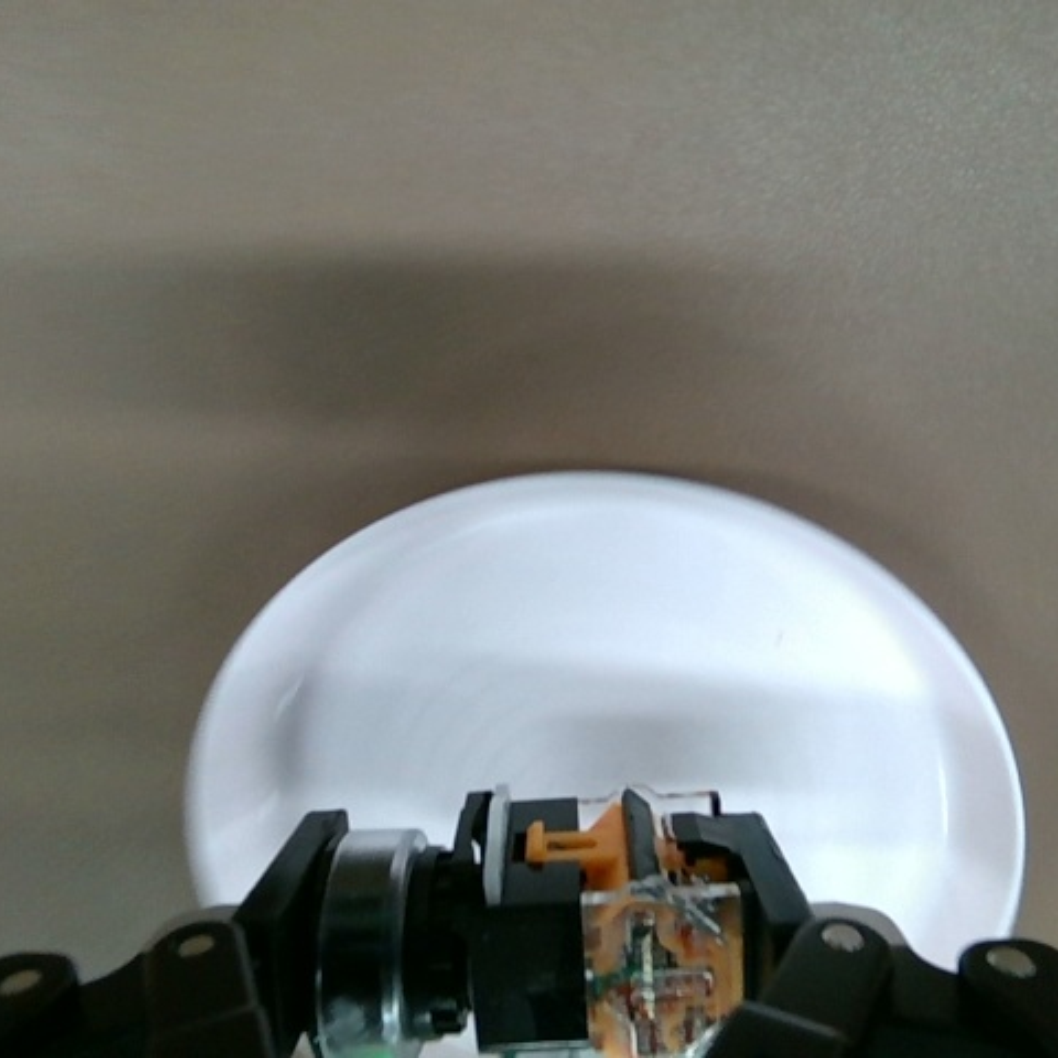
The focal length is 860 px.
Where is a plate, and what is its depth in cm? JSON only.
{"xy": [538, 633], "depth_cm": 18.8}
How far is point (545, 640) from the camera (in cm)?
18.9
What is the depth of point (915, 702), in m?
0.18
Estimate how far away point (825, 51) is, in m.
0.15
